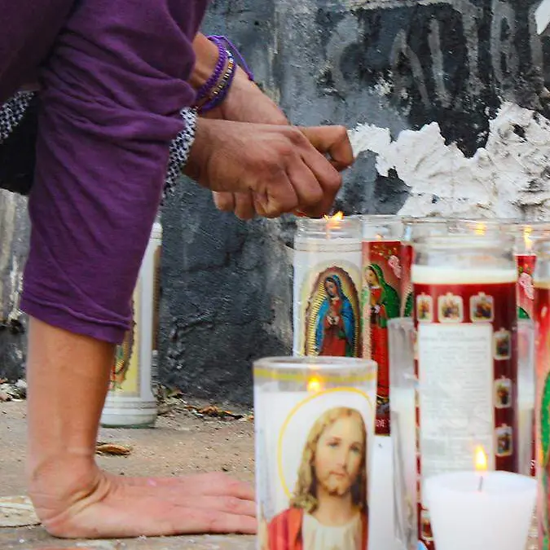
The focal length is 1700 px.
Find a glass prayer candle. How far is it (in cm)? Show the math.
Pixel: (466, 354)
Endpoints: (429, 541), (466, 236)
Size in the image = sqrt((466 - 429)^2 + (541 - 236)^2) = 307 px
Real size ≈ 18.0 cm
Distance from the camera = focal length * real size / size in the image = 1700 * 18.0 / 307 = 99.7 cm
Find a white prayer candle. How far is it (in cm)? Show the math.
Pixel: (138, 351)
Endpoints: (126, 426), (157, 222)
Size in the image = sqrt((157 - 126)^2 + (426 - 222)^2) = 206 px
Real size ≈ 20.3 cm
Distance from the camera = focal length * real size / size in the image = 1700 * 20.3 / 206 = 167.5 cm
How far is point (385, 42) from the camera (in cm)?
161.3
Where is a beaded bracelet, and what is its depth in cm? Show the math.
Pixel: (220, 76)
Endpoints: (204, 112), (233, 44)
Size in the image = sqrt((233 - 204)^2 + (112 - 44)^2) = 74 px
Real size ≈ 5.8 cm
Distance from the camera = focal length * real size / size in the image = 1700 * 5.8 / 74 = 133.2 cm
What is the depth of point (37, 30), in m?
1.120
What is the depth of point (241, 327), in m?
1.788
